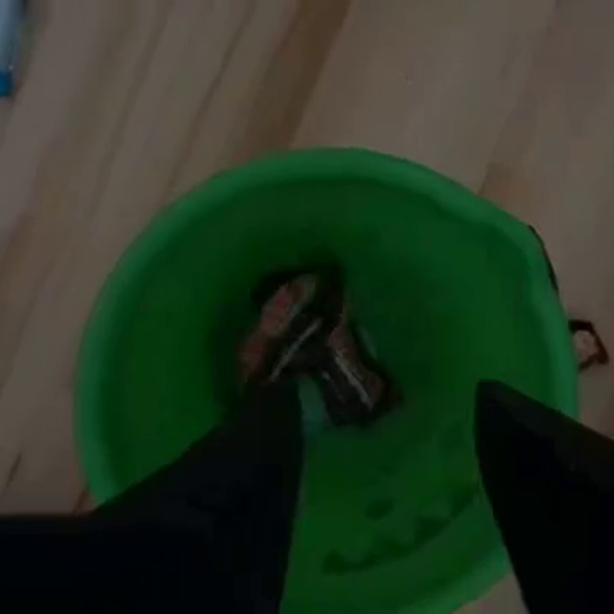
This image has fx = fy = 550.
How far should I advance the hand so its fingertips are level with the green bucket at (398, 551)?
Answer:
0.074 m
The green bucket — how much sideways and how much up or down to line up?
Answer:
0.010 m right and 0.106 m down
